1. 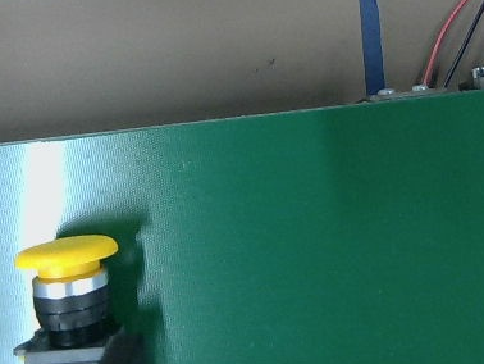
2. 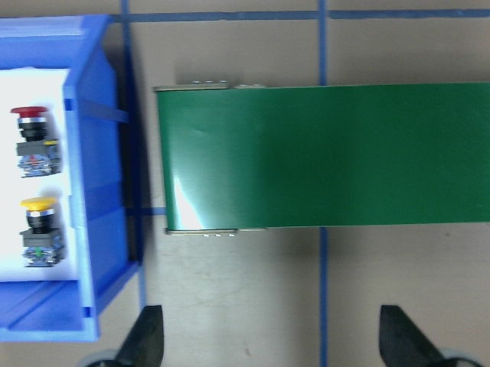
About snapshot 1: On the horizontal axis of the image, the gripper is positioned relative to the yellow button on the right.
